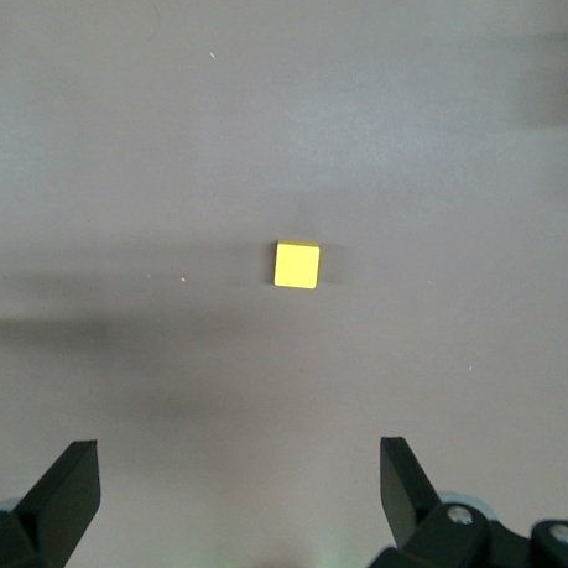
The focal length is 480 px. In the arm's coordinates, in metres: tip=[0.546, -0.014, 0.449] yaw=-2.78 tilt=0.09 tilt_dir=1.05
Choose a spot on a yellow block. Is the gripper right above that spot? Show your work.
Yellow block: pixel (296, 265)
Where the gripper would land: (282, 264)
Offset right in the picture ~ 0.016 m
Offset up in the picture ~ -0.002 m
Picture right, in the arm's axes = (cos(yaw), sin(yaw)) = (cos(-2.78), sin(-2.78)) = (-0.935, -0.354)
Picture up, in the arm's axes = (-sin(yaw), cos(yaw)) = (0.354, -0.935)
Move = offset right * picture right + offset up * picture up = 0.016 * (-0.935, -0.354) + (-0.002) * (0.354, -0.935) = (-0.016, -0.004) m
Goal = tip + move = (0.546, -0.014) + (-0.016, -0.004) = (0.530, -0.018) m
Length of the move = sqrt((-0.016)**2 + (-0.004)**2) = 0.016 m
Lined up (within 0.02 m)? 0.016 < 0.02, so yes
